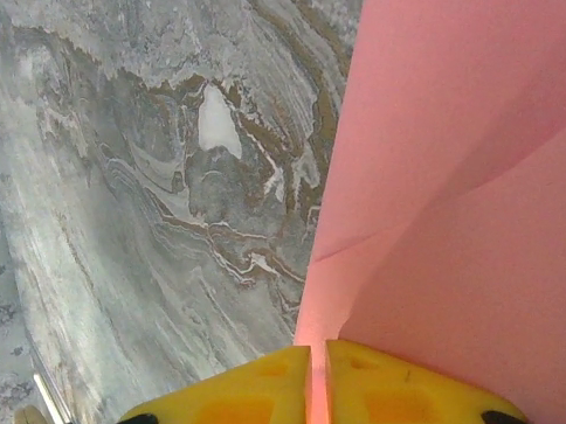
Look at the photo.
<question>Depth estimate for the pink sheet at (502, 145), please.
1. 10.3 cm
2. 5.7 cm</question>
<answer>2.</answer>
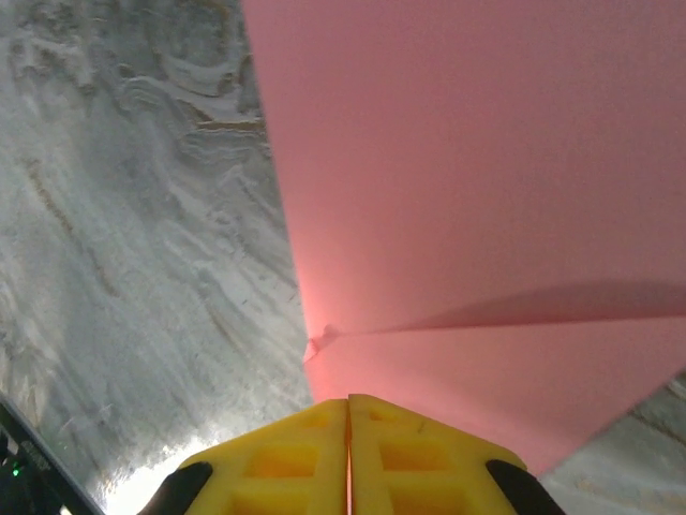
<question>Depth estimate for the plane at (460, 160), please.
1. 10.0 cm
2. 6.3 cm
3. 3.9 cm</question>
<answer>1.</answer>
